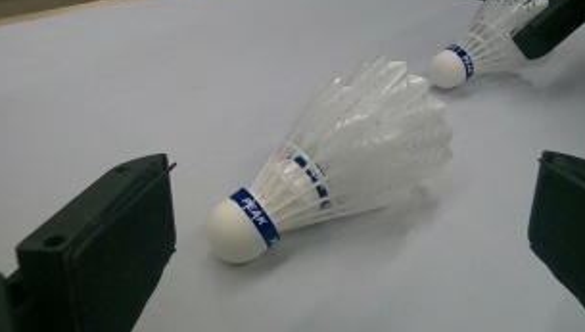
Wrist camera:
Is the distance from the camera to the spot at pixel (476, 23) smaller than the distance from the camera to the spot at pixel (208, 135)?
no
Is the distance from the camera to the spot at pixel (413, 137) smaller than the distance from the camera to the spot at pixel (513, 108)?
yes
Is the distance from the camera to the spot at pixel (271, 271) smaller than the distance from the camera to the spot at pixel (4, 48)?
yes
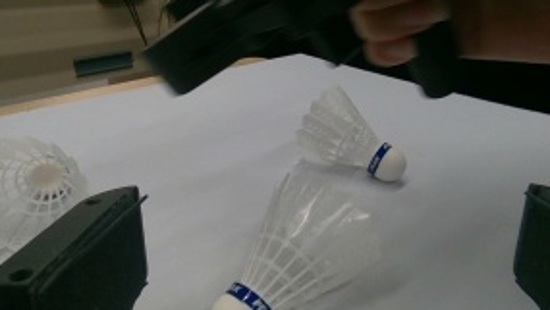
Is the distance from the camera to the spot at pixel (247, 176) smaller than the distance from the camera to the spot at pixel (408, 103)?
yes
Is the distance from the camera to the spot at pixel (60, 307) smaller than the distance from the camera to the spot at pixel (485, 210)?
yes
Is the distance from the camera to the spot at pixel (199, 233) smaller than the distance from the camera to the spot at pixel (273, 172)?
yes
